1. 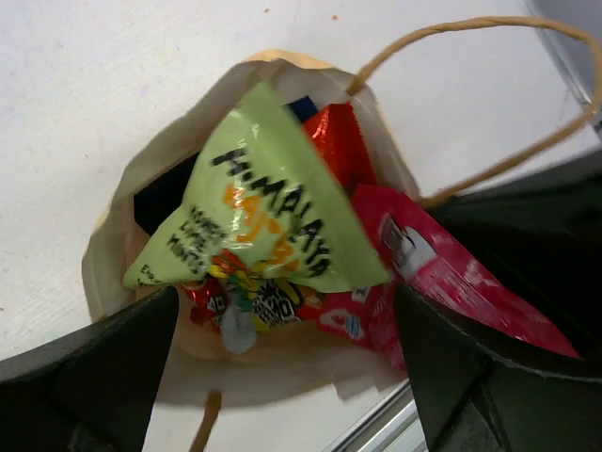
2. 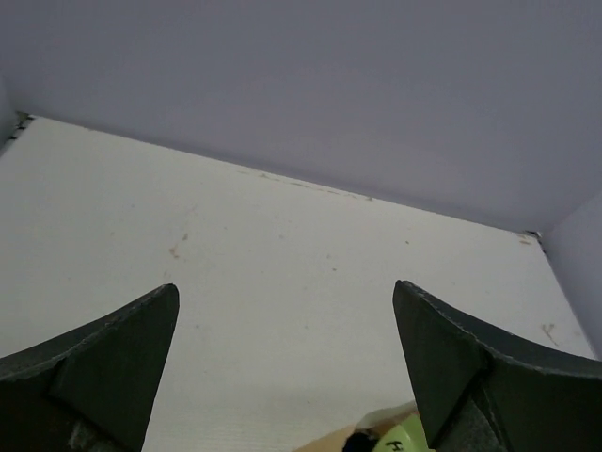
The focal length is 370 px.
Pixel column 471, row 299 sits 693mm from the camera.
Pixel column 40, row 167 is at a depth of 590mm.
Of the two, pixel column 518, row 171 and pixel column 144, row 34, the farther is pixel column 518, row 171.
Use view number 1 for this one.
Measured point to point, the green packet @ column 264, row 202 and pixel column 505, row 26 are 401mm apart.
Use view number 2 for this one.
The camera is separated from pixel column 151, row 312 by 121mm.
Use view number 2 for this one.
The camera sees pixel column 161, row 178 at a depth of 651mm.
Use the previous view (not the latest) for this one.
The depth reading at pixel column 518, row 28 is 394mm.
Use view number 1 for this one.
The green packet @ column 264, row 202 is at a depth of 136mm.
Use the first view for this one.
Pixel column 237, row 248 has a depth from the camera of 134mm.
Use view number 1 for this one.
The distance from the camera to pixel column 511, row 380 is 66mm.
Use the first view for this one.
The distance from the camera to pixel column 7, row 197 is 290mm.
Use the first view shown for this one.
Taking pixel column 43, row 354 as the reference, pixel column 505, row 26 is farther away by 310mm.
